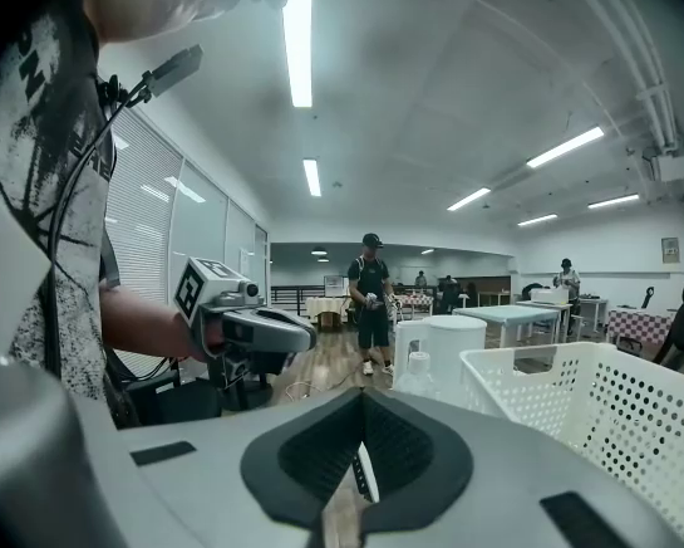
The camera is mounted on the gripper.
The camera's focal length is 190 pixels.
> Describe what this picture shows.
A wide-angle view from a gripper shows a large room with people standing among tables, another hand-held gripper device on the left, and a white pitcher beside a perforated plastic basket on the right.
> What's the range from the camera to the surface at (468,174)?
3.56 m.
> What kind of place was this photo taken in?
It was taken in a large indoor room with a wood-look floor, several tables and ceiling strip lights.
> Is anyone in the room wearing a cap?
Yes, a person standing in the middle of the room is wearing a dark cap.
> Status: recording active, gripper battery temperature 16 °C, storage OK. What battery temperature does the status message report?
16 °C
